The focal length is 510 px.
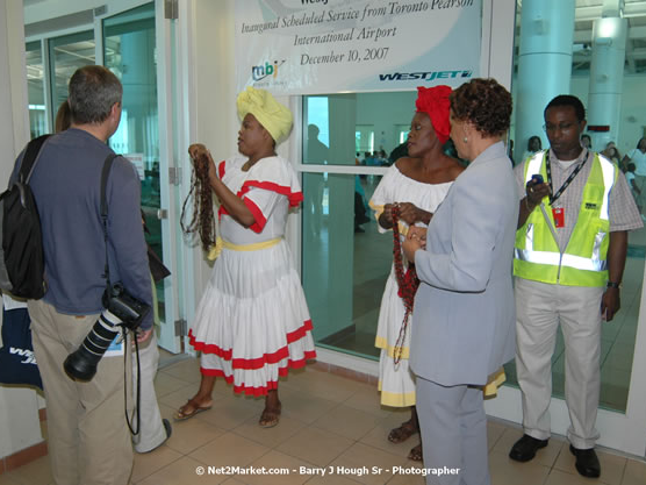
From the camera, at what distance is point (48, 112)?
5998 mm

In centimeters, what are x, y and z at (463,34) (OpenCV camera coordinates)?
(79, -118, 285)

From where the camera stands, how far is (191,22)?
367 centimetres

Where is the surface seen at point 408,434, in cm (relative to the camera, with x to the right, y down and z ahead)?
(49, 109, 287)

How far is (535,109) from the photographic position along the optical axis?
9.44 ft

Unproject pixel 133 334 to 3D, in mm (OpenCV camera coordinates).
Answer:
(-729, 353, 1969)

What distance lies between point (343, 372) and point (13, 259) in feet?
8.16

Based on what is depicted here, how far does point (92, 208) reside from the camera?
1776 mm

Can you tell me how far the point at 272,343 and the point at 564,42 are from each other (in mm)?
2287

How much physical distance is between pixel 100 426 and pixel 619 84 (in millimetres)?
2885

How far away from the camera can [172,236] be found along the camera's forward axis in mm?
3907

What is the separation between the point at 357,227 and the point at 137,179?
2.08 metres

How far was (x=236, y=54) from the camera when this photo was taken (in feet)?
12.6

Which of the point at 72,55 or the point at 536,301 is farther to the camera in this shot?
the point at 72,55

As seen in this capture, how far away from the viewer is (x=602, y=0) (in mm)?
2650

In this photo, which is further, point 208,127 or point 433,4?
point 208,127

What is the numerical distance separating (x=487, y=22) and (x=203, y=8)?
2.03 m

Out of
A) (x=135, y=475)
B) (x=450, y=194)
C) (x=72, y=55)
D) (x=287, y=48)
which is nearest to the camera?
(x=450, y=194)

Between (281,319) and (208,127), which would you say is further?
(208,127)

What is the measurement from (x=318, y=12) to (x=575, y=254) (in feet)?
7.31

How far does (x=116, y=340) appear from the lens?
189 cm

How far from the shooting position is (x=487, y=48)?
9.32ft

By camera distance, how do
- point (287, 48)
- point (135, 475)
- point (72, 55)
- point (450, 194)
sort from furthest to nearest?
point (72, 55) > point (287, 48) > point (135, 475) > point (450, 194)
